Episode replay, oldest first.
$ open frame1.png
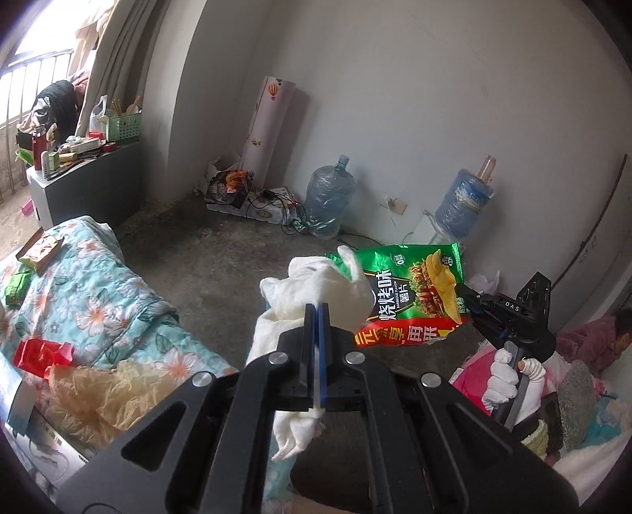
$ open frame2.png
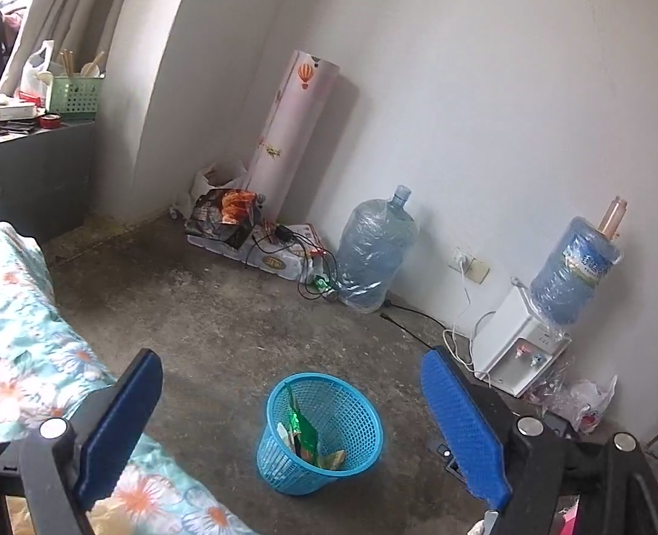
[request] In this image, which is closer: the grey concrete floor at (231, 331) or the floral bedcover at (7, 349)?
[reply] the floral bedcover
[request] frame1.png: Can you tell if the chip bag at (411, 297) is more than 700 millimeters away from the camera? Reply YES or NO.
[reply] NO
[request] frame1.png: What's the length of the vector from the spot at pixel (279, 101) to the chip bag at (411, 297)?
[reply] 1258 millimeters
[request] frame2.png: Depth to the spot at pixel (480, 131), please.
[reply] 1319 millimeters
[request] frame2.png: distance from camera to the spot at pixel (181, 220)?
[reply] 1457 millimeters
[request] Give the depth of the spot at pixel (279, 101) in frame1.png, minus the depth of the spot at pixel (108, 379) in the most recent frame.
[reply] 837 millimeters
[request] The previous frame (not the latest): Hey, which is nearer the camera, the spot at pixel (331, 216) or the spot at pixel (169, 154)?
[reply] the spot at pixel (169, 154)
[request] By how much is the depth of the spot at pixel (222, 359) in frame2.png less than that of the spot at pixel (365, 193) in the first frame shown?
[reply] 536 millimeters
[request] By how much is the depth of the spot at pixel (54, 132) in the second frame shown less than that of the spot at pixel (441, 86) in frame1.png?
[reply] 243 millimeters
